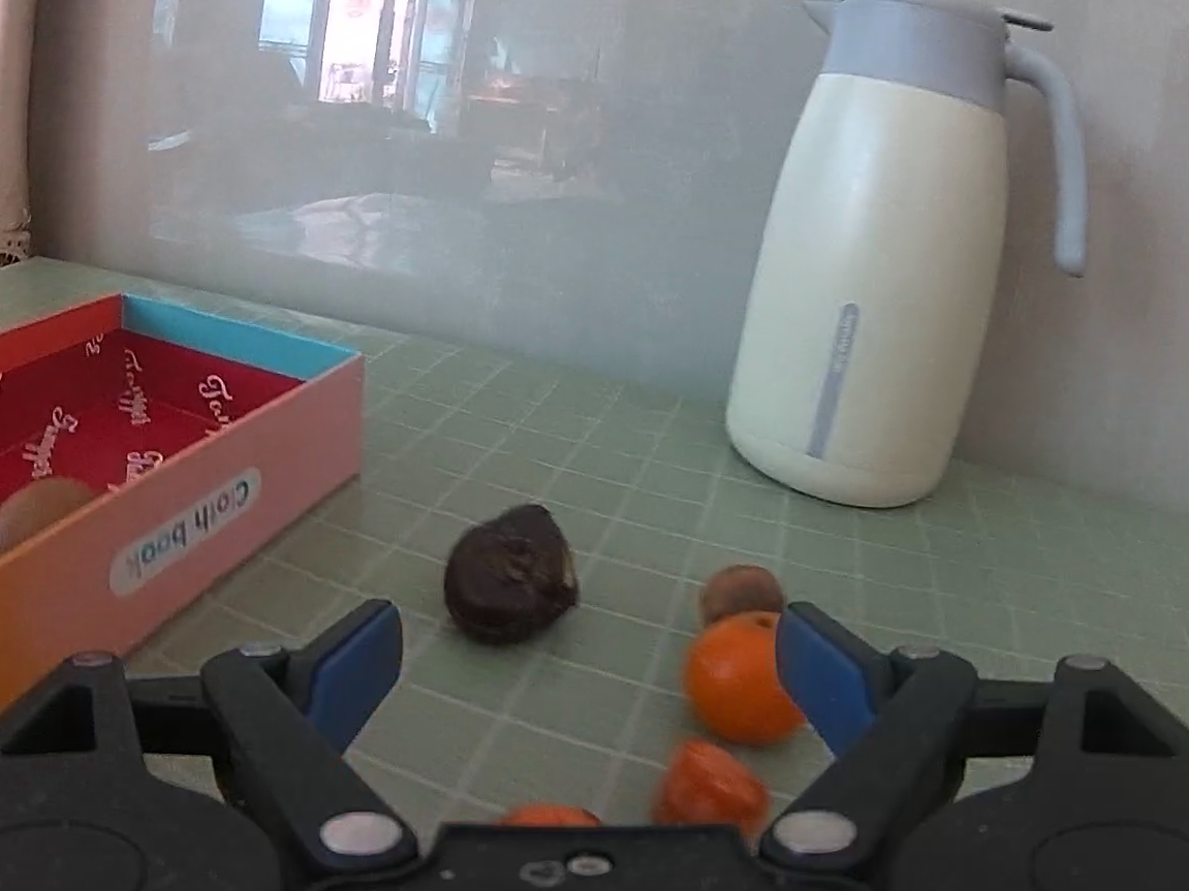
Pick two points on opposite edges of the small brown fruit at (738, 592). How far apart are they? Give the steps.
Actual size ≈ 2.9 cm
Endpoints: (698, 601), (780, 583)
Apparent size = √((780 - 698)² + (601 - 583)²) = 84 px
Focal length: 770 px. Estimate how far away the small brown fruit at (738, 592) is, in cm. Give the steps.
Depth = focal length · actual size / apparent size = 770 · 2.9 / 84 = 26.6 cm
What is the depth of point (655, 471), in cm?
38.4
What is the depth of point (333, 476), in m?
0.317
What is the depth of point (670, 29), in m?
0.440
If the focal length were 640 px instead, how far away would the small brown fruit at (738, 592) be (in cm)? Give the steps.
Depth = focal length · actual size / apparent size = 640 · 2.9 / 84 = 22.1 cm
